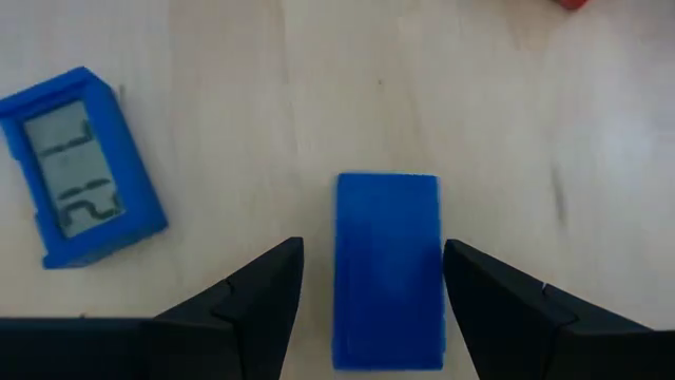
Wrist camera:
(1) Width of the small screen please. In cm, please. Round it. Write numbers in words.
Solution: two centimetres
(2) Range to the plain blue block? In cm, please. Round it. Write numbers in words.
Solution: eleven centimetres
